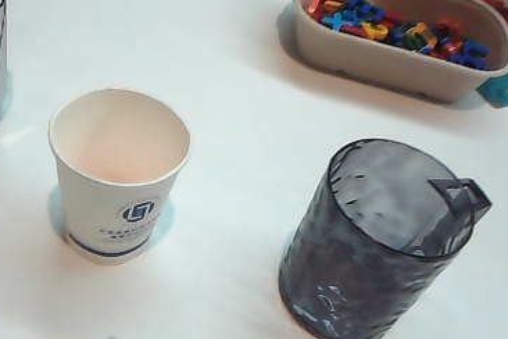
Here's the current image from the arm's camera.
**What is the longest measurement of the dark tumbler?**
12.0 cm.

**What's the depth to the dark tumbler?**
29.8 cm.

